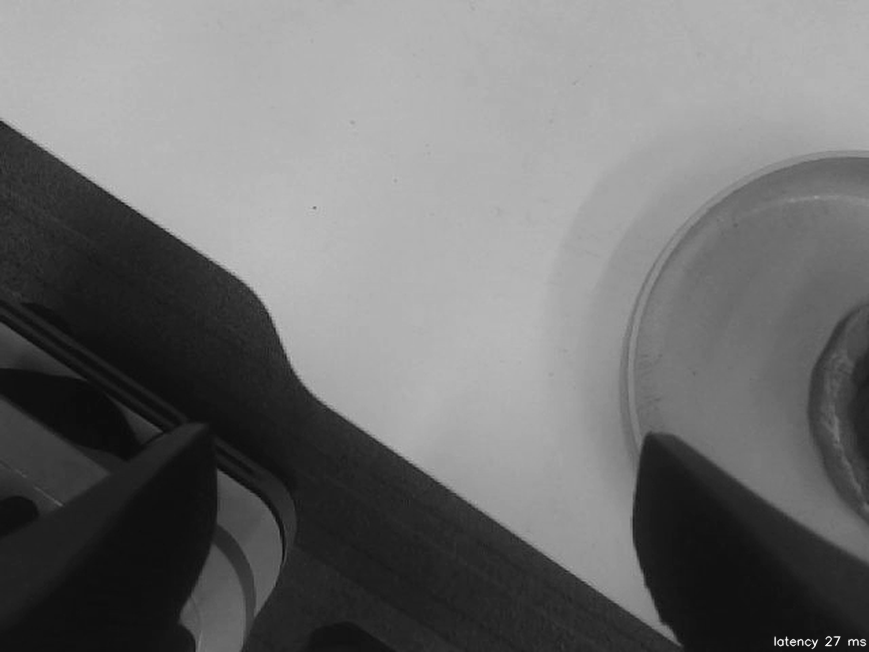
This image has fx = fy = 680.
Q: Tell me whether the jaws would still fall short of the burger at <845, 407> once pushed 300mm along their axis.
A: no
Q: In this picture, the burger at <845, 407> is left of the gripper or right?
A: Compared with the jaws, the burger at <845, 407> is off to the right.
